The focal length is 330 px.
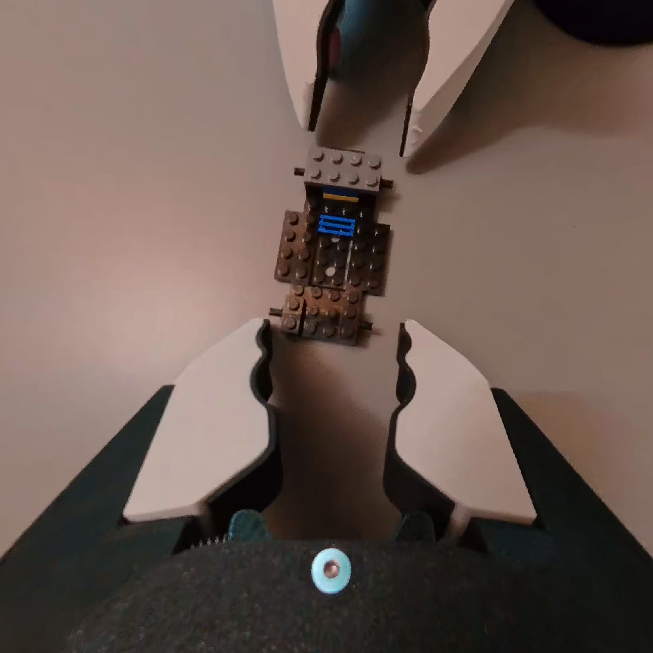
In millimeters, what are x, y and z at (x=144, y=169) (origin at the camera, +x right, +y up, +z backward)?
(-86, 74, -164)

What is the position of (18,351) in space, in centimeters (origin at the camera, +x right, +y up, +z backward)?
(-13.7, -1.2, -15.1)

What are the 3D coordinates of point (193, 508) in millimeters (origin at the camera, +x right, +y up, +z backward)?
(-25, -34, -59)

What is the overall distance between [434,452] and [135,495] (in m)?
0.061

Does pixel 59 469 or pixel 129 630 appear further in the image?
pixel 59 469

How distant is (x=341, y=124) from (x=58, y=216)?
0.141 meters

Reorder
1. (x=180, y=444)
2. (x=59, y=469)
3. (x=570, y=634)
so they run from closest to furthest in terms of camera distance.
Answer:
(x=570, y=634), (x=180, y=444), (x=59, y=469)

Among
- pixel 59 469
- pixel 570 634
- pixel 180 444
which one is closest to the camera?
pixel 570 634

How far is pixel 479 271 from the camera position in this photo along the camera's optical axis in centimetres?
15.0

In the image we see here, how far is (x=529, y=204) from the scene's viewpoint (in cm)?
15.4

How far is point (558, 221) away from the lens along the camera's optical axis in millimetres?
152

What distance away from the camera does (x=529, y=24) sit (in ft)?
0.554

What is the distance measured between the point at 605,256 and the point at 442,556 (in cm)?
16.4

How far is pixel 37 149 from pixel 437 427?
0.217 m

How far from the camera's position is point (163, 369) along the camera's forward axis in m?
0.147

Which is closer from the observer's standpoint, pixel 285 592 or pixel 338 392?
pixel 285 592

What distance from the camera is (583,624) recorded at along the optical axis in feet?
0.142

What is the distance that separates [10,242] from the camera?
6.28 inches

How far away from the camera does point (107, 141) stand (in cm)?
16.7

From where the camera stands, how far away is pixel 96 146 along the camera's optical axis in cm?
16.7

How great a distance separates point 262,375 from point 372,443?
0.066 m

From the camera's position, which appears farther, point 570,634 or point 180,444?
point 180,444

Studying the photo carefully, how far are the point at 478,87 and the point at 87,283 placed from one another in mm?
208
